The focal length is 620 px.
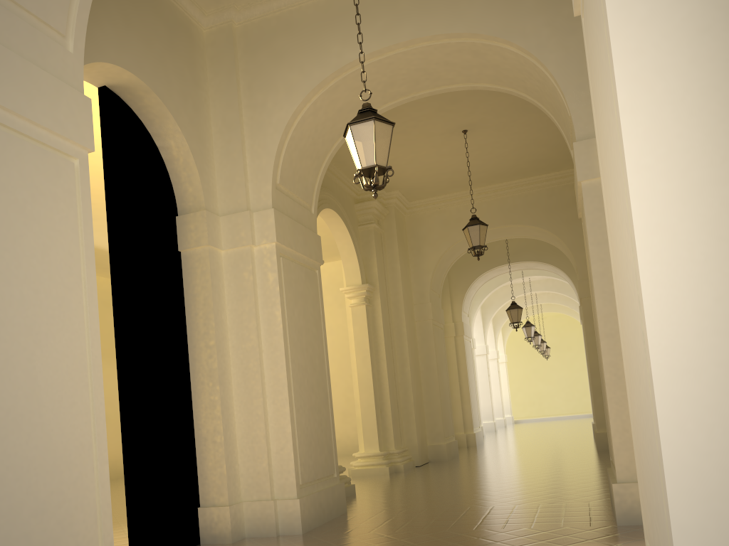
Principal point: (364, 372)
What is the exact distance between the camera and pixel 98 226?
15.8 metres

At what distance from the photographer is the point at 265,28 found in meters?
7.86

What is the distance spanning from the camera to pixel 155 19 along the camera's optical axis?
7048 mm

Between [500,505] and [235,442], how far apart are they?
3.50m

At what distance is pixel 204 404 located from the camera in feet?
24.7

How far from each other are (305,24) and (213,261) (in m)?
3.13

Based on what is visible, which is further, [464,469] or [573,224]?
[573,224]

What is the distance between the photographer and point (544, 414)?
132 ft

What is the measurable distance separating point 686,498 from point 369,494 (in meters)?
8.62

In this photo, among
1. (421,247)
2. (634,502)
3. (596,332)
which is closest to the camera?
(634,502)

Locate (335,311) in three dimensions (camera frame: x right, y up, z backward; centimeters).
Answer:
(-99, 211, -2147)

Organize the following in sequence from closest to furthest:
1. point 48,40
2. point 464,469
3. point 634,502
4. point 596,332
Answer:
point 48,40 < point 634,502 < point 596,332 < point 464,469

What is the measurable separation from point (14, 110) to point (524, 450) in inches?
571

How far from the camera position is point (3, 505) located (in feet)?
12.4

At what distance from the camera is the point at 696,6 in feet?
7.06

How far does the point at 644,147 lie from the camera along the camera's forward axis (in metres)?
2.19

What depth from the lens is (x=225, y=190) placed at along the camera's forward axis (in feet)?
25.8

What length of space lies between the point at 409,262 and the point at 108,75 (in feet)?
33.5

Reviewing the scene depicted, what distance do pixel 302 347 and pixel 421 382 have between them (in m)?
7.94

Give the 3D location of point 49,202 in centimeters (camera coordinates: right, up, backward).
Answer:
(-221, 120, -438)

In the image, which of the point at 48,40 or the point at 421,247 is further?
the point at 421,247

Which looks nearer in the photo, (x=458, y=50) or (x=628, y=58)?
(x=628, y=58)

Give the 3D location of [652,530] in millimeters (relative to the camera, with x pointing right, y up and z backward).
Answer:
(1329, -732, -2878)
